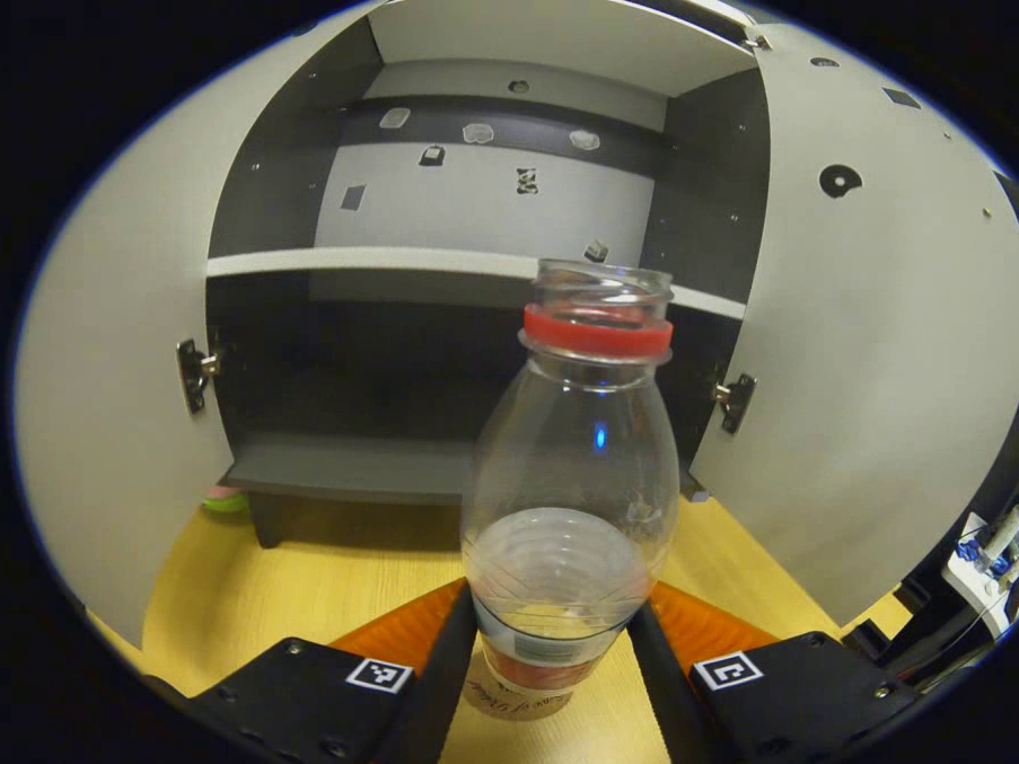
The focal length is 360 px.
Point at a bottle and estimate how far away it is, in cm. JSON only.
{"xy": [570, 494], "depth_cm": 7.8}
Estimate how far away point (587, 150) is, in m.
0.41
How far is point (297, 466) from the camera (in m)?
0.25
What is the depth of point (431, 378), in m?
0.48
